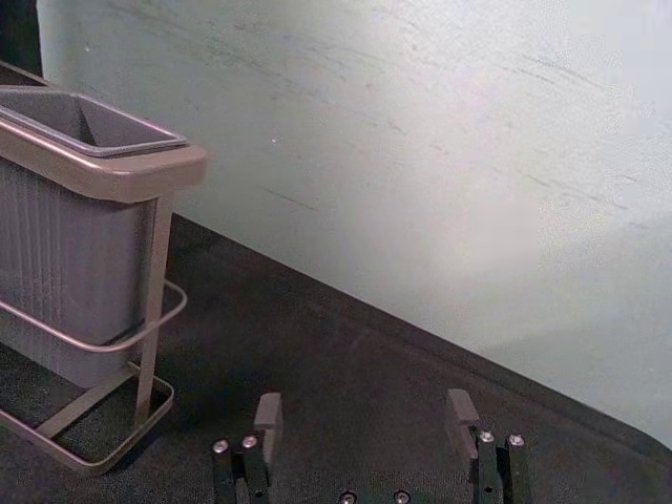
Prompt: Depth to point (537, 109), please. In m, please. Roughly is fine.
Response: around 0.57 meters

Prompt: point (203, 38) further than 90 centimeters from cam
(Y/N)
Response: N

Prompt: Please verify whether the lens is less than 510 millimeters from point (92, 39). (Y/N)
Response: N

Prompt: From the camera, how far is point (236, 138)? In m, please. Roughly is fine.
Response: around 0.73 meters

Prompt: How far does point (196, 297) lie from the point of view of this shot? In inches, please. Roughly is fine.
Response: around 14 inches

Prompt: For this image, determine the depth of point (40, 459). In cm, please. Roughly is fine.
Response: around 20 centimeters

